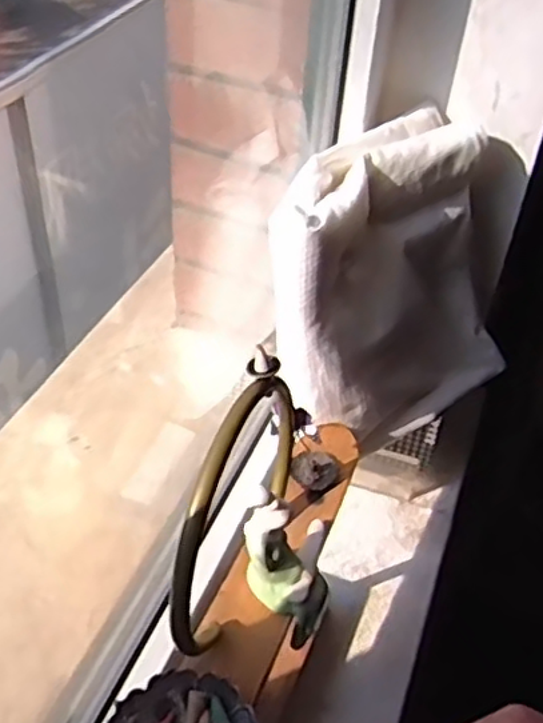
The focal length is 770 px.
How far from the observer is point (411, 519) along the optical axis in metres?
0.676

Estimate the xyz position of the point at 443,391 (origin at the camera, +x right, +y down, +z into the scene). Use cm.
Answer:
(15.0, 2.5, 66.2)

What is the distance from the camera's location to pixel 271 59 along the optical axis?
630mm

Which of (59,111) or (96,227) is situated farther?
(96,227)

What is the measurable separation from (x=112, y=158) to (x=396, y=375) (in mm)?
1251

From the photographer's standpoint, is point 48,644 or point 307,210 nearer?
point 307,210

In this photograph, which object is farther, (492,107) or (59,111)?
(59,111)

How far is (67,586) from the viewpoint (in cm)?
63.2

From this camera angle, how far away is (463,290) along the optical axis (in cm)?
65.6

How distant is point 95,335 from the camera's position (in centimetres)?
92.5

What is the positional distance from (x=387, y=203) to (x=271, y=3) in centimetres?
19.3

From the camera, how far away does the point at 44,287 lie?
1.716 meters

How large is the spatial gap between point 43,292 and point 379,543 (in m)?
1.253

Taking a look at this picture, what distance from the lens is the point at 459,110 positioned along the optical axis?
60.8 centimetres

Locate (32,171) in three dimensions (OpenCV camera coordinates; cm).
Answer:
(-47.0, -38.1, 154.5)

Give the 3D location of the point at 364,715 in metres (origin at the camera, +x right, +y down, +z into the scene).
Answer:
(0.067, 0.247, 0.552)

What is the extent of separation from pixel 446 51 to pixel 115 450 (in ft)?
1.480

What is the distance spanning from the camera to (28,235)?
162.0 centimetres

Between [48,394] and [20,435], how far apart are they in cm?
6.3

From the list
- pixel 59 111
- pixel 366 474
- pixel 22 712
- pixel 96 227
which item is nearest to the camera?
pixel 22 712

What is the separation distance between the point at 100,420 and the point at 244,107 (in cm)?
34.7

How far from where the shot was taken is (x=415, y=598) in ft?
2.038

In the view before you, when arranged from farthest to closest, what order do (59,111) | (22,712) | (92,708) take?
(59,111)
(22,712)
(92,708)
